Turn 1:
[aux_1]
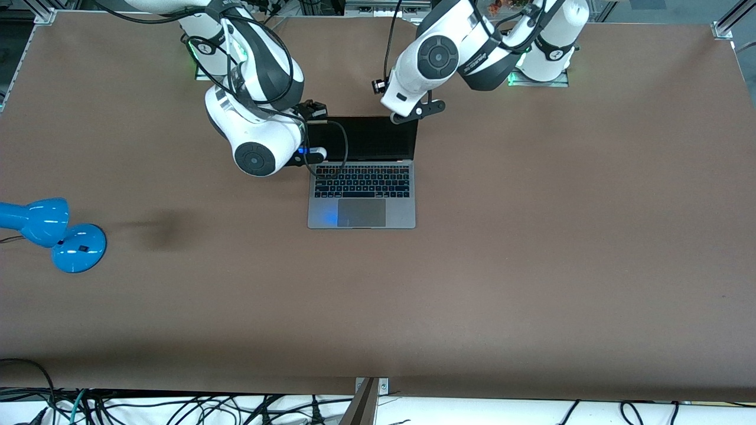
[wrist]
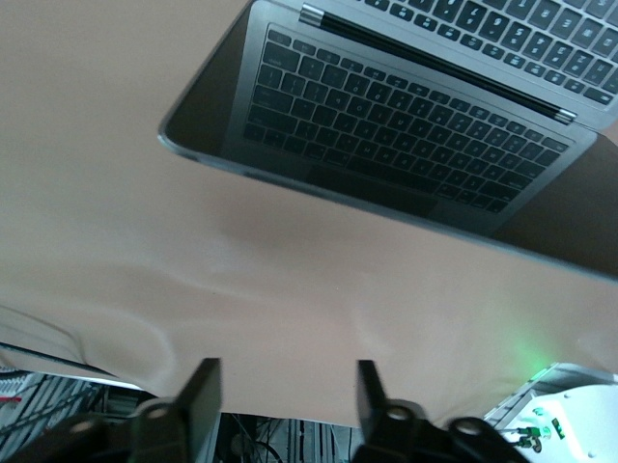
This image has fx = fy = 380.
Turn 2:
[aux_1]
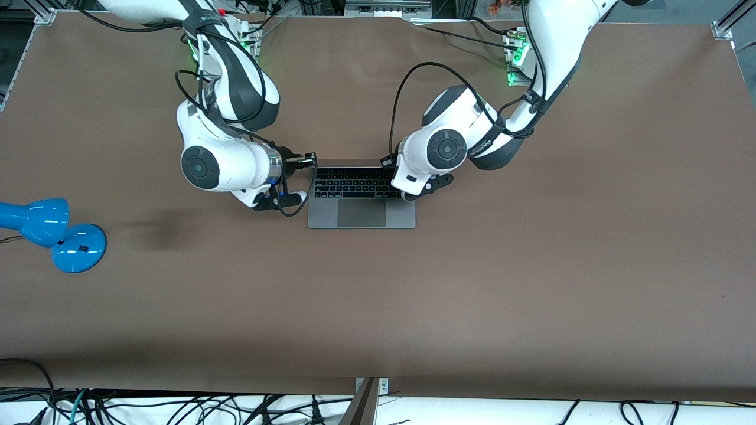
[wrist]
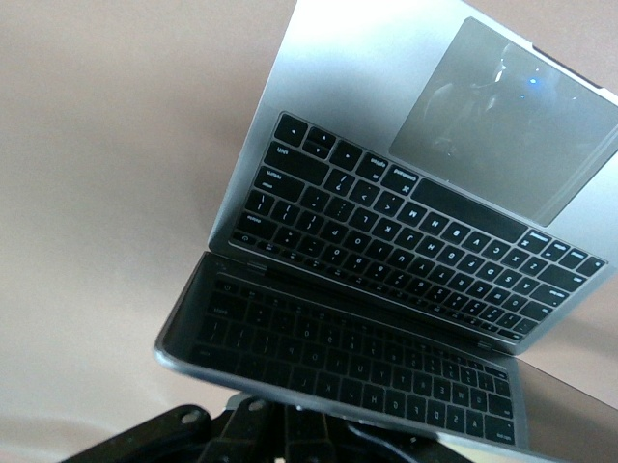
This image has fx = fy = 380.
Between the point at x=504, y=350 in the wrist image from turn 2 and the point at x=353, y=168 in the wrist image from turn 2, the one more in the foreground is the point at x=353, y=168 in the wrist image from turn 2.
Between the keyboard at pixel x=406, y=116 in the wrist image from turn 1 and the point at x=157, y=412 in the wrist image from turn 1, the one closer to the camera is the point at x=157, y=412 in the wrist image from turn 1.
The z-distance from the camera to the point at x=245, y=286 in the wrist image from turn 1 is 0.416 m.
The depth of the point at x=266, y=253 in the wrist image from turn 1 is 0.388 m.
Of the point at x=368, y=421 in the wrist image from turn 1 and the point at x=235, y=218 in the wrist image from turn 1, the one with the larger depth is the point at x=235, y=218 in the wrist image from turn 1.
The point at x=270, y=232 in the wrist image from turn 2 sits 0.270 m from the camera.
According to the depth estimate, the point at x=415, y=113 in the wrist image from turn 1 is 0.298 m from the camera.
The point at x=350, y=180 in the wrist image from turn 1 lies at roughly 0.328 m from the camera.
